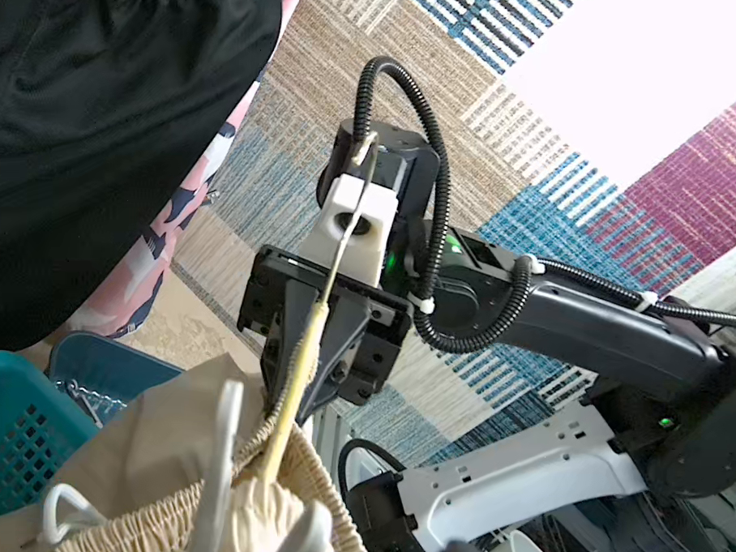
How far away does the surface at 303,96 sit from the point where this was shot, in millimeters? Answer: Depth: 757 mm.
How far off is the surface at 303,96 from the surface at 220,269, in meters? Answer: roughly 0.280 m
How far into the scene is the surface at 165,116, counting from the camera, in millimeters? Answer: About 328 mm.
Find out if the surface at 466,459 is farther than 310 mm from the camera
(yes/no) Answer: Yes.
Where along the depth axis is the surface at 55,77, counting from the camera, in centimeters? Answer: The camera is 27.2 cm from the surface at 55,77.
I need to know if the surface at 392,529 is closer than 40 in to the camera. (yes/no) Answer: Yes.
